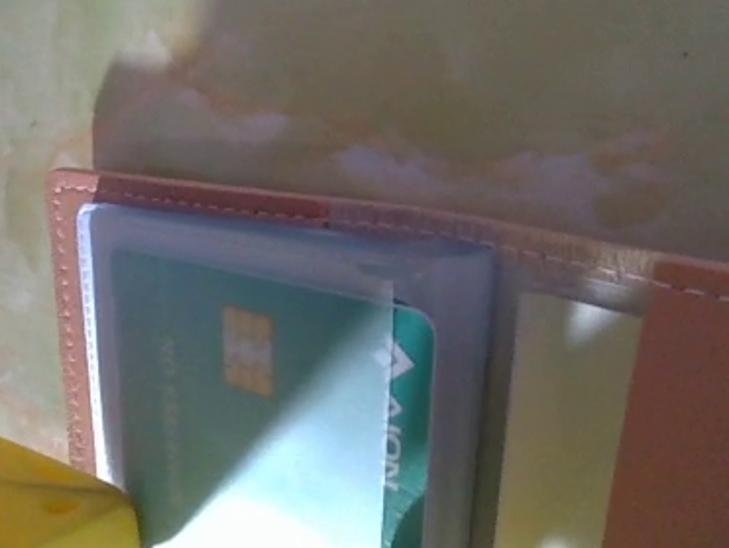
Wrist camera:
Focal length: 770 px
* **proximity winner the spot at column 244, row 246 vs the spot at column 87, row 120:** the spot at column 244, row 246
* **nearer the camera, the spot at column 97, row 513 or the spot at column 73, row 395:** the spot at column 97, row 513
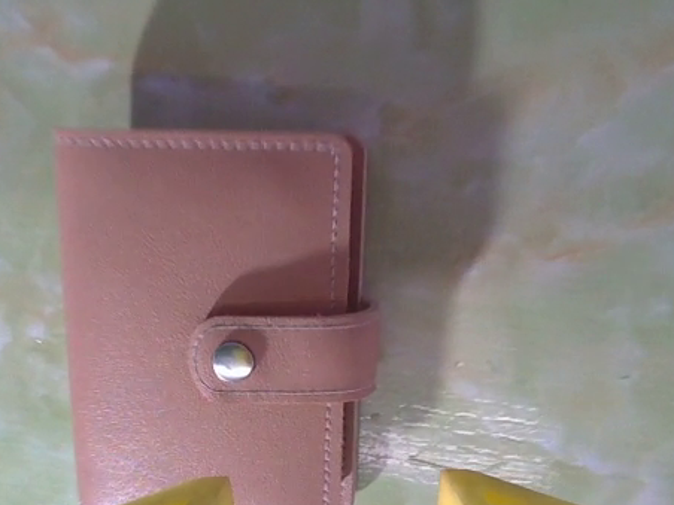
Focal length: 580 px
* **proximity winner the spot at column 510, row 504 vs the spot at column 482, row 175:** the spot at column 510, row 504
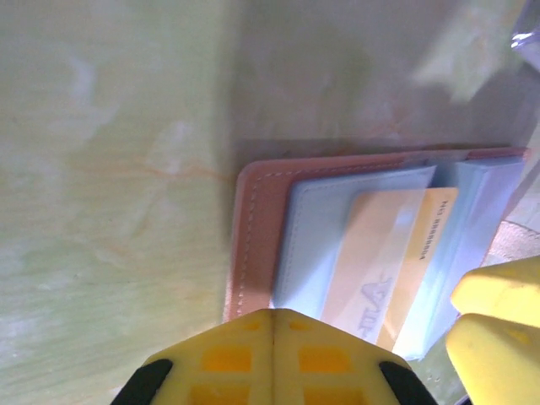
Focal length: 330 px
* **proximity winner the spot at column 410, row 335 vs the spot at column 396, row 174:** the spot at column 396, row 174
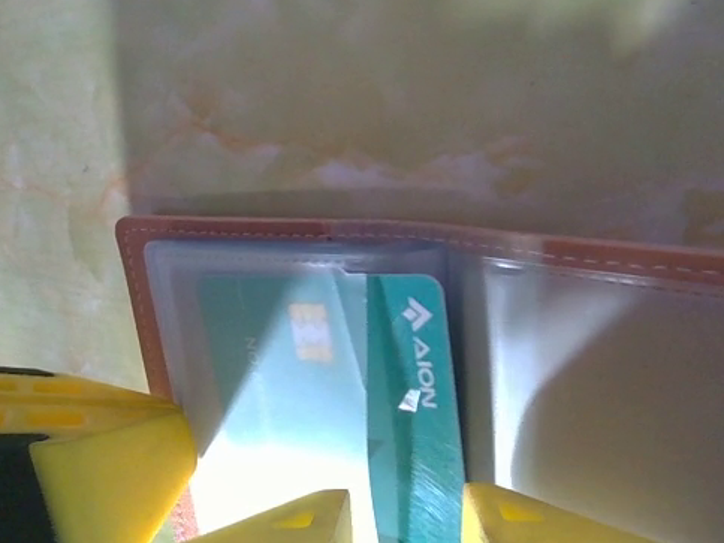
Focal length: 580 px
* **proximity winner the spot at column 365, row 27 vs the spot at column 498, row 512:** the spot at column 498, row 512
